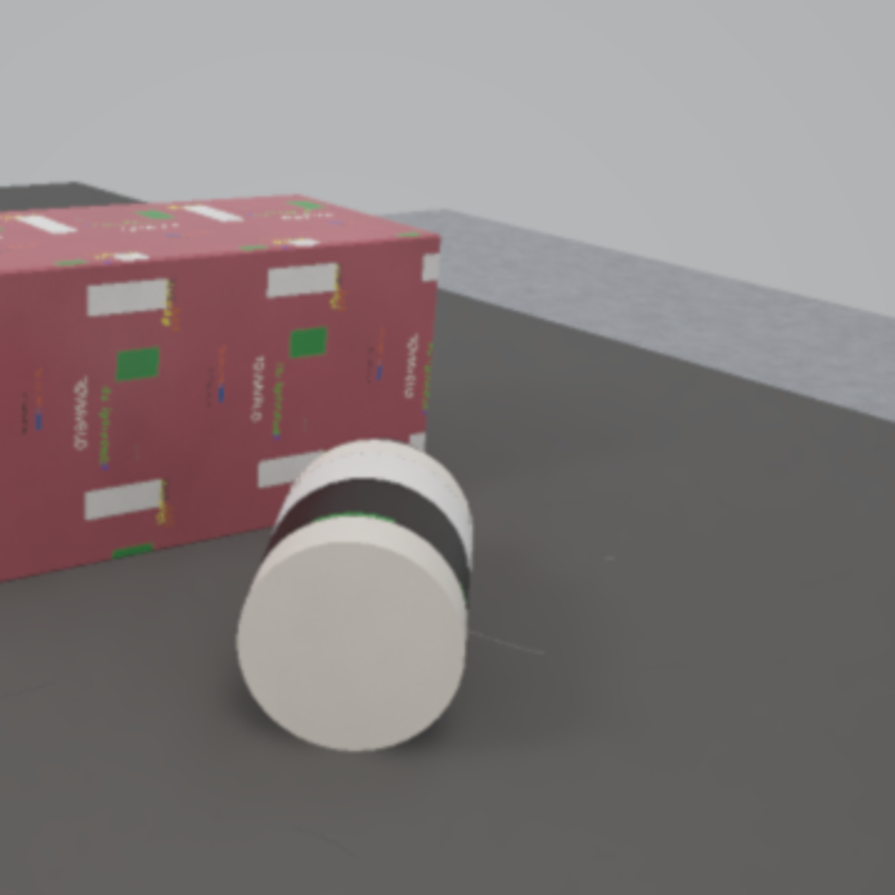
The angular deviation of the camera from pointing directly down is 72 deg.
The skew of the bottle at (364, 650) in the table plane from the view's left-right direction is 88 deg.
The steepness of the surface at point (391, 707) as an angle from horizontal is 90 deg.
